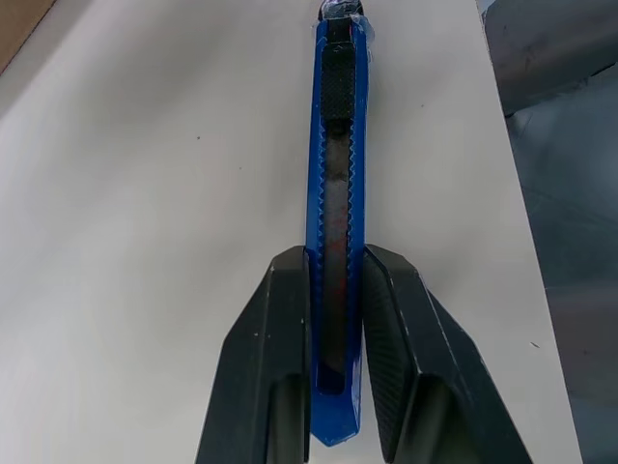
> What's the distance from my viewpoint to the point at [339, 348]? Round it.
About 9 centimetres
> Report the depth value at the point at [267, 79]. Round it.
About 12 centimetres
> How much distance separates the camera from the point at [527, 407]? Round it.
About 9 centimetres
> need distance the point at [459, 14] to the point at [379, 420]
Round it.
About 11 centimetres
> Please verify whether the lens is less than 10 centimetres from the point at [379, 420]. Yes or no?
Yes
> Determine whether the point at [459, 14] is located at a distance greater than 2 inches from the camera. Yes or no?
Yes
